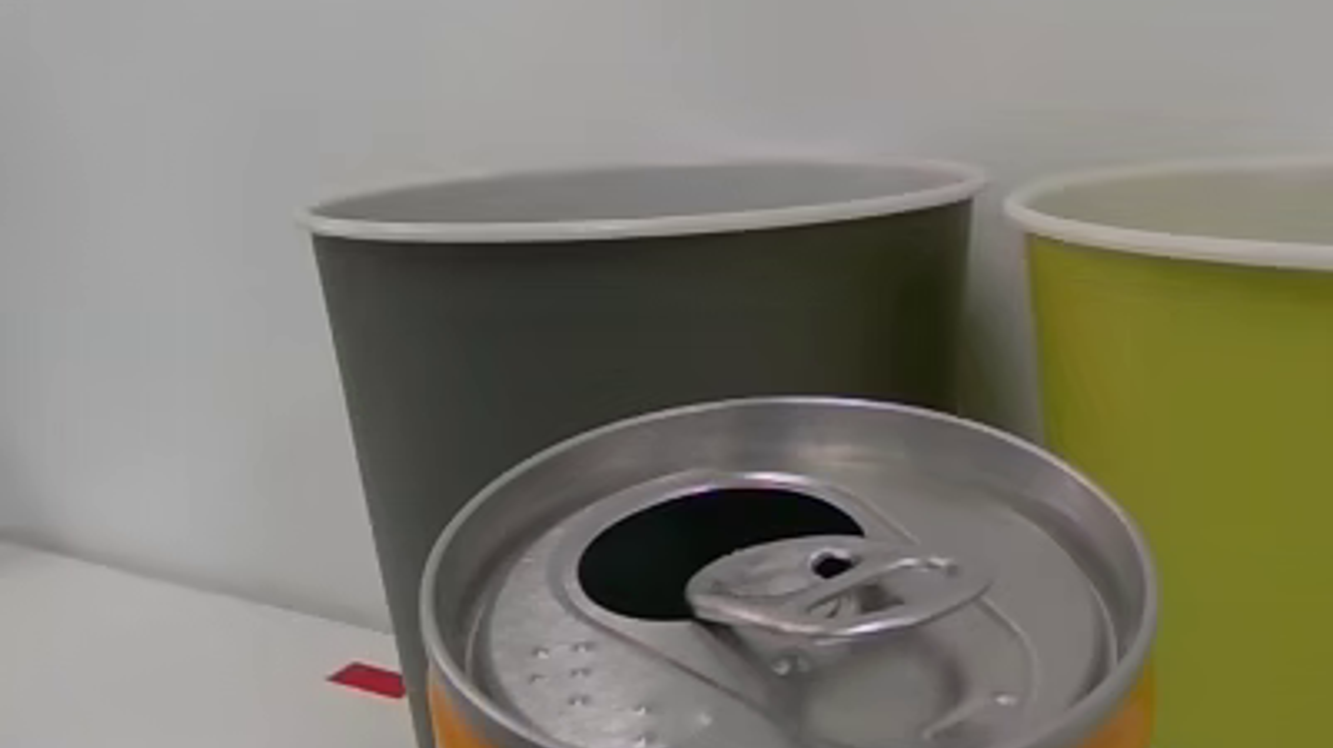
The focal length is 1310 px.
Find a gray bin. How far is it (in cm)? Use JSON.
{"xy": [649, 367], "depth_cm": 31.5}
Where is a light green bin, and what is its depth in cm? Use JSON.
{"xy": [1328, 683], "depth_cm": 25.0}
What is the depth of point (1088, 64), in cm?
42.3
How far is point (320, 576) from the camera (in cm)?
65.1
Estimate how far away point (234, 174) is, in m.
0.615
